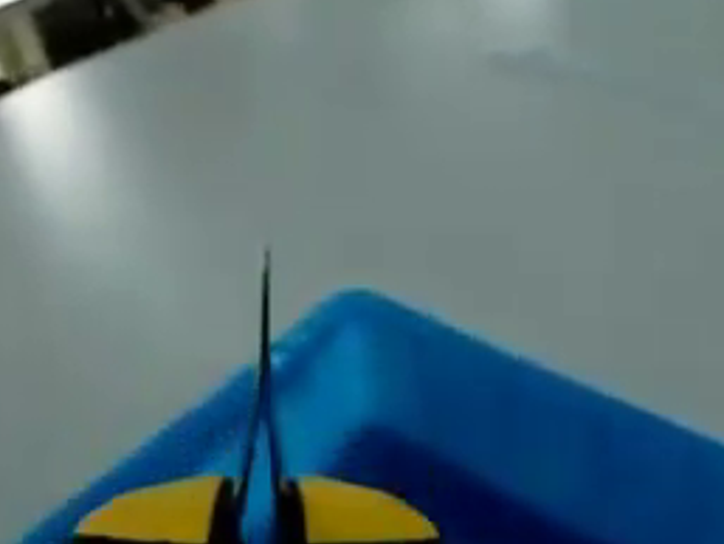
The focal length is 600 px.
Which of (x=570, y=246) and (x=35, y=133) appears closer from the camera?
(x=570, y=246)

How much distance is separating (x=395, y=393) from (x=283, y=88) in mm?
338

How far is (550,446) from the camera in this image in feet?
0.48

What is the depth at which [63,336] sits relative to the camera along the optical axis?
0.826 feet

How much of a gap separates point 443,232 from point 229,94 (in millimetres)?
267

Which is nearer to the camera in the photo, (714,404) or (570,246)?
(714,404)

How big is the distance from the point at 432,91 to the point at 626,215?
0.19 m

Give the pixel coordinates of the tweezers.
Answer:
[263, 362]

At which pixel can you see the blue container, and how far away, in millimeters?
(629, 511), 137 millimeters

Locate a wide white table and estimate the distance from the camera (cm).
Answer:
[474,125], 36.0 cm

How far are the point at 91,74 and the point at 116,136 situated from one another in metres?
0.22

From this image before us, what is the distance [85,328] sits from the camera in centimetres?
25.5

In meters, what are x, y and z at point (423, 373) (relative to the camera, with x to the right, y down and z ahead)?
(0.018, 0.029, 0.167)

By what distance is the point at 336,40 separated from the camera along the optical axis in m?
0.54

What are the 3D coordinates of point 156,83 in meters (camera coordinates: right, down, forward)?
(-0.190, -0.175, 0.515)

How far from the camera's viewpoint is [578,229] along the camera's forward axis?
0.27m

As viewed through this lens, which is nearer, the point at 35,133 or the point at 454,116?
the point at 454,116

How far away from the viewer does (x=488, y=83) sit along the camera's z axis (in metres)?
0.41

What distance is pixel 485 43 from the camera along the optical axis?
0.48 meters

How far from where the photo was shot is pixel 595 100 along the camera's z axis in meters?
0.37
